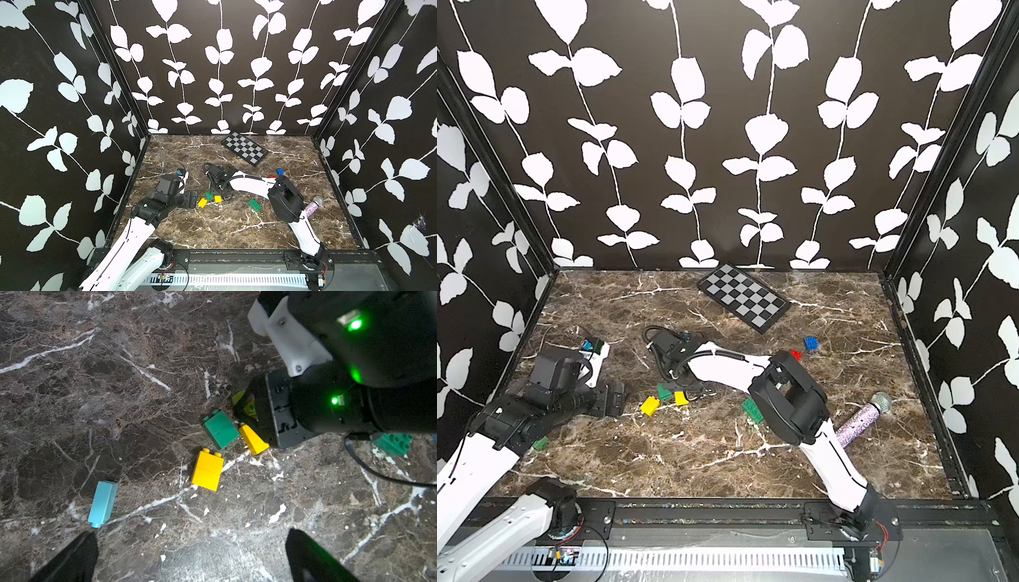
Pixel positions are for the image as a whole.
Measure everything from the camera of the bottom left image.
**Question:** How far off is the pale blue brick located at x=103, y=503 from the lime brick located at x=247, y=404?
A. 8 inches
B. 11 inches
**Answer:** A

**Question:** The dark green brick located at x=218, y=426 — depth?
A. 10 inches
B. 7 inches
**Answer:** A

